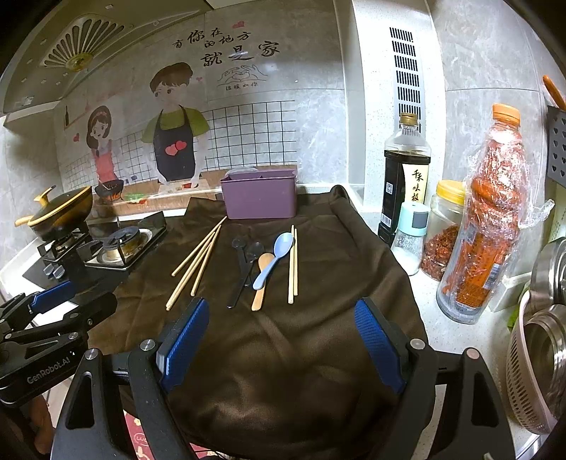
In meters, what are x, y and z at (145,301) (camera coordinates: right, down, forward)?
(-0.229, 0.102, 0.303)

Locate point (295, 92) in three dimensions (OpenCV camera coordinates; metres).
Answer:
(0.038, -0.411, 0.505)

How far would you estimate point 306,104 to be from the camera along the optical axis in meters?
0.521

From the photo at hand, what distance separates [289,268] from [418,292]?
22.0 centimetres

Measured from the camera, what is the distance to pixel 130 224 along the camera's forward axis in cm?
60.4

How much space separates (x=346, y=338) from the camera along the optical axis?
0.230 metres

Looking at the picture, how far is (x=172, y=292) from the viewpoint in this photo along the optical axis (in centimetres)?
32.6

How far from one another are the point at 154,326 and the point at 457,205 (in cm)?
48.3

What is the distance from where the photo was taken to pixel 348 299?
0.289 metres

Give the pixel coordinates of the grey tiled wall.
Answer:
(487,46)

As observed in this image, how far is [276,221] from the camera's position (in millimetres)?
518

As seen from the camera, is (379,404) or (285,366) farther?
(285,366)

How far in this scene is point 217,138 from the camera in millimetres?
588

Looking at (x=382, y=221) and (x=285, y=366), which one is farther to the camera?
(x=382, y=221)

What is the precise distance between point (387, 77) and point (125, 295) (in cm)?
64.2

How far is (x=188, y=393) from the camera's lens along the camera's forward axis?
17.3 cm

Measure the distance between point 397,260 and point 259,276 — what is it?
9.05 inches

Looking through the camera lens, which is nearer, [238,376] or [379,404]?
[379,404]
